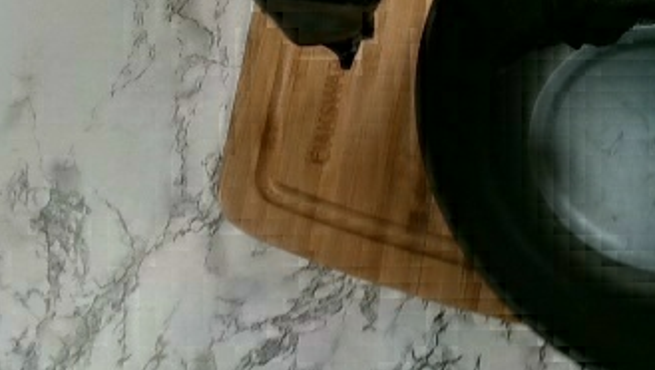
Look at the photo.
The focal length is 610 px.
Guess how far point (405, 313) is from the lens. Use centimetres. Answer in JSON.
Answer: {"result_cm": 24.7}
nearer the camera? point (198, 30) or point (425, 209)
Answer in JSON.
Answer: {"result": "point (425, 209)"}
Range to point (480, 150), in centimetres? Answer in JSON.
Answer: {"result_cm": 22.1}
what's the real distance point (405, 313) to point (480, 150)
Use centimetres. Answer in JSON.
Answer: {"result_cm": 7.3}
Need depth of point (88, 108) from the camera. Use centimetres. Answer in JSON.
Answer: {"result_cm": 28.8}
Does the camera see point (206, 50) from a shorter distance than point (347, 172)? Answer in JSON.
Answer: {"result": false}
